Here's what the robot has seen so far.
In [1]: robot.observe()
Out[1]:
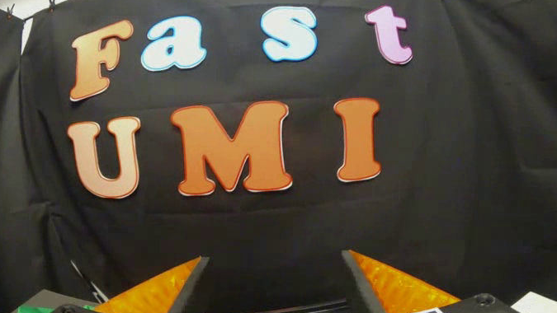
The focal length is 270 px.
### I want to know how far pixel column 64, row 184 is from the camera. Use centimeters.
75 cm

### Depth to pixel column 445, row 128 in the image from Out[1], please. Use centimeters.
95 cm

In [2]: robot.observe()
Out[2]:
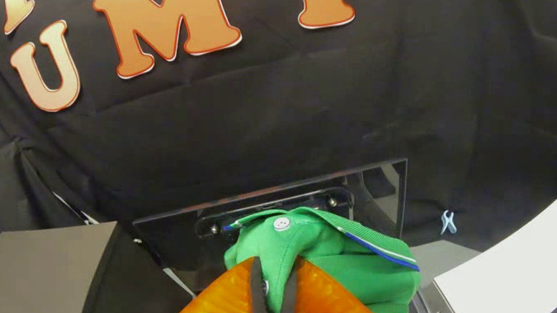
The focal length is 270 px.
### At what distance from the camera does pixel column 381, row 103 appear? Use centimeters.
83 cm

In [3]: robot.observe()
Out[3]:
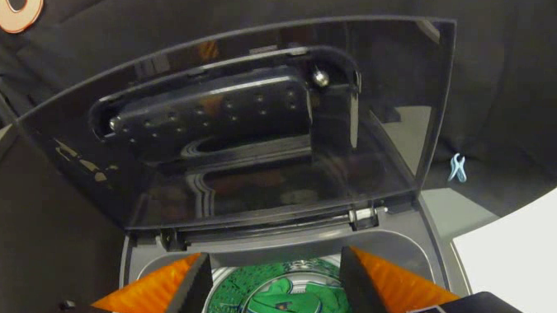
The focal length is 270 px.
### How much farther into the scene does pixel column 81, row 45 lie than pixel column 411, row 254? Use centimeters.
28 cm

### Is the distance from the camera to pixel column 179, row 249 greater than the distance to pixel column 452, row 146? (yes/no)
no

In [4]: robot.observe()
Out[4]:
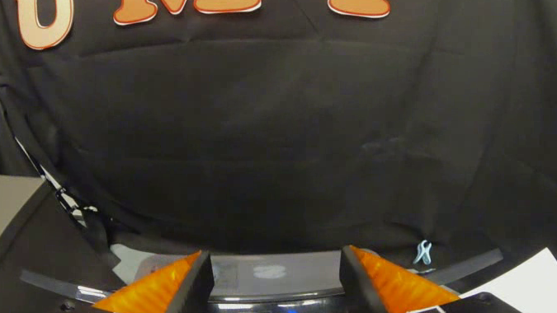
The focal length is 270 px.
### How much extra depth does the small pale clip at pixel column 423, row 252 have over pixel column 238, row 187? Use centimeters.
16 cm

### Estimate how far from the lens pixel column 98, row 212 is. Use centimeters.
101 cm

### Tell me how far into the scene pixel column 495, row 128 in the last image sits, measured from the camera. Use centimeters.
71 cm

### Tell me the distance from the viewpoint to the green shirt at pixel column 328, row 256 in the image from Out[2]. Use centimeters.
15 cm

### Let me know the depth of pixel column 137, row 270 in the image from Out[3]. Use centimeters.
28 cm

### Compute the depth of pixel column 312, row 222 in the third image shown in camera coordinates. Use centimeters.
29 cm

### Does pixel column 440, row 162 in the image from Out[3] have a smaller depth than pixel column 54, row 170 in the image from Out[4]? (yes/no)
no

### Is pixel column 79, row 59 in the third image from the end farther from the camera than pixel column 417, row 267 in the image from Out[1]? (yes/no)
no

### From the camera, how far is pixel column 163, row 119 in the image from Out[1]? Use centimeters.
79 cm

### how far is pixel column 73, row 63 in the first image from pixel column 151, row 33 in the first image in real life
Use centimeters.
34 cm

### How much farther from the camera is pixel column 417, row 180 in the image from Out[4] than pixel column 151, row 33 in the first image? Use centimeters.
14 cm

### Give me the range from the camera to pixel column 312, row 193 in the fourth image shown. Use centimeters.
91 cm

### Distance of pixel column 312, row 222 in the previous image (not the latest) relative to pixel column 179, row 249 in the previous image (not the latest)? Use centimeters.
17 cm

